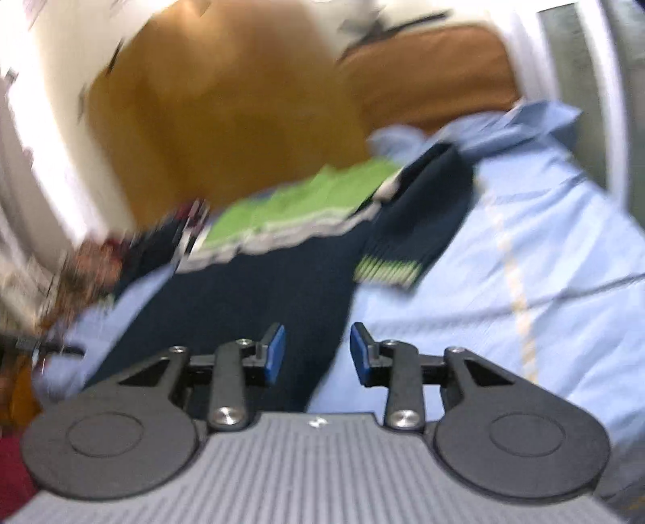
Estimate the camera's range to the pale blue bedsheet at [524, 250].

22.9 cm or so.

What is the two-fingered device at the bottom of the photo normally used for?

It is used for grasping and picking up objects.

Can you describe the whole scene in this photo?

A black and grey gripper with blue-tipped fingers points towards a dark garment with a green section and a pale stripe, spread out on light blue fabric. Behind it are a large tan-brown object and a smaller brown one, with a bright area at the left. The background is blurry, and more fabric is heaped at the left side.

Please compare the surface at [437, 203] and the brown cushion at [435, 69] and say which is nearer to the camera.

That would be the surface at [437, 203].

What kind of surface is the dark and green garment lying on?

Rumpled light blue fabric

